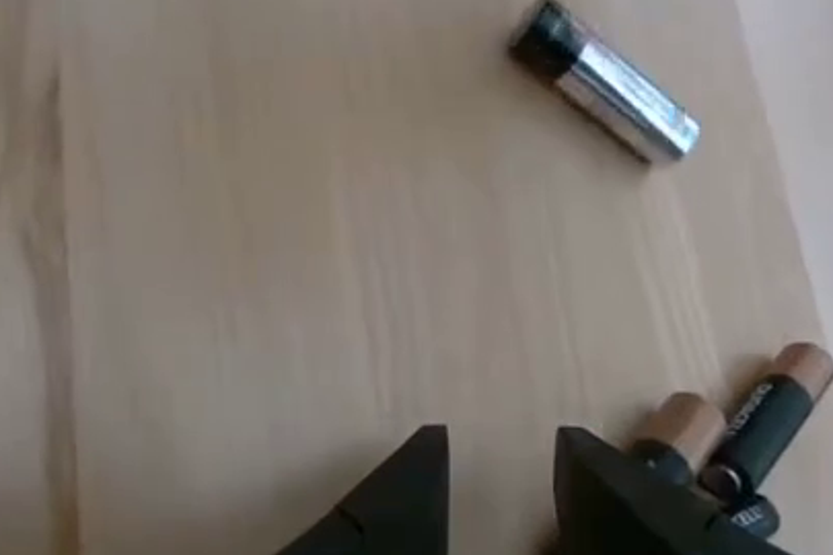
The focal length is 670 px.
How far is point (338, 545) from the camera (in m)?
0.07
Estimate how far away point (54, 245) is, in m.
0.10
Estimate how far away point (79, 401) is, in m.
0.09
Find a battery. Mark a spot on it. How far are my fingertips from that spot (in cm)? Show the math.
Where the fingertips would meet: at (507, 447), depth ≈ 10.9 cm
Battery: at (558, 50), depth ≈ 14.7 cm
Forward = object depth - fingertip depth = 14.7 - 10.9 = 3.8 cm
Right of the fingertips ≈ 1.5 cm
Down from the fingertips ≈ -8.1 cm
Distance = sqrt(forward^2 + right^2 + down^2) = sqrt(3.8^2 + 1.5^2 + (-8.1)^2) = 9.1 cm
